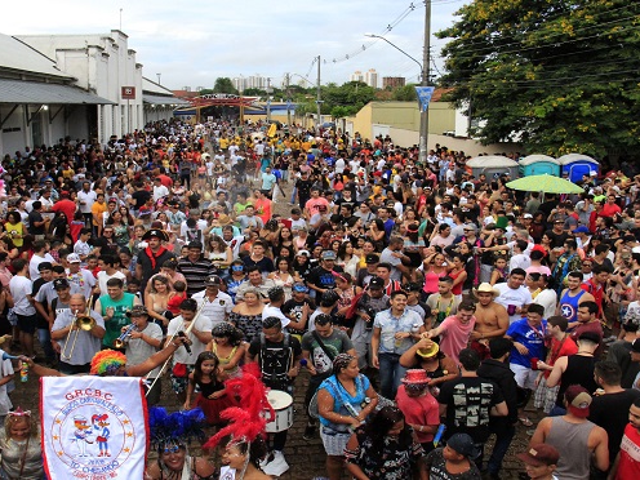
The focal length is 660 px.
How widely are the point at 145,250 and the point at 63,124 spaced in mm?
23378

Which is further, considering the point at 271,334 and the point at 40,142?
the point at 40,142

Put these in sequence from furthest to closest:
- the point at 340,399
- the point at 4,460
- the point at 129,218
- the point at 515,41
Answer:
the point at 515,41
the point at 129,218
the point at 340,399
the point at 4,460

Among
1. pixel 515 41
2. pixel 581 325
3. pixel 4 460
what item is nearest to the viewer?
pixel 4 460

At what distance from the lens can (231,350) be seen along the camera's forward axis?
596 cm

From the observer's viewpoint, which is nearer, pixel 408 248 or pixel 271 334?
pixel 271 334

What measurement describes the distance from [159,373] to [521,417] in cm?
404

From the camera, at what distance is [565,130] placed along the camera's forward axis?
2405 cm

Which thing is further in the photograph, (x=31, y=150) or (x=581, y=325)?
(x=31, y=150)

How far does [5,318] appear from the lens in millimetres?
7635

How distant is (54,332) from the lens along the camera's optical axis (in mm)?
6422

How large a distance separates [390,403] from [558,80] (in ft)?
73.9

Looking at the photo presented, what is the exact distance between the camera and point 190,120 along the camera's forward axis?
232ft

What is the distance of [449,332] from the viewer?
675 cm

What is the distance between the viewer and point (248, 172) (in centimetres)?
2361

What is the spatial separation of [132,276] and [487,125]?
823 inches

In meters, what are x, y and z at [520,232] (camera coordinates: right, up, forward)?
(3.10, 0.11, 10.39)

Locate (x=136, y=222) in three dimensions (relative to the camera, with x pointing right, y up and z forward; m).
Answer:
(-2.94, 0.28, 10.30)

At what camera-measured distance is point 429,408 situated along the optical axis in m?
5.21

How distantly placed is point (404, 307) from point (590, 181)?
13.7 m

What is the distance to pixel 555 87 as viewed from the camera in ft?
81.2

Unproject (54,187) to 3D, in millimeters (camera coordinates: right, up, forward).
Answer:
(-6511, 1285, 15707)

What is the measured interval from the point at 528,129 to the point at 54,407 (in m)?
24.4
